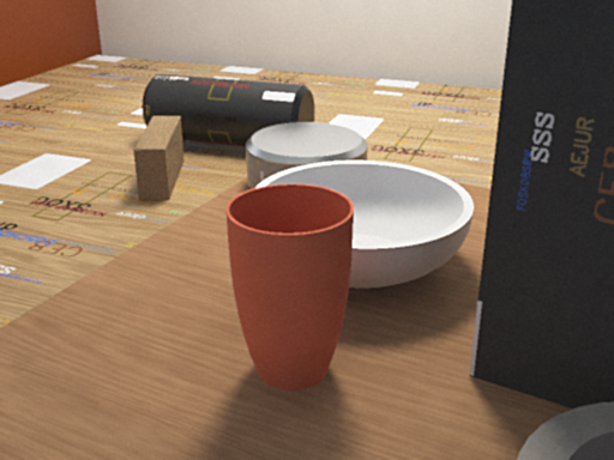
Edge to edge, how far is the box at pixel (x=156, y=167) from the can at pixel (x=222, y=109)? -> Around 2.2 centimeters
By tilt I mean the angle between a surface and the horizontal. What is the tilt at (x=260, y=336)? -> Around 81°
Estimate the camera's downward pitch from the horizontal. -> Around 25°
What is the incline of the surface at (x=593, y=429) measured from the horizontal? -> Around 0°
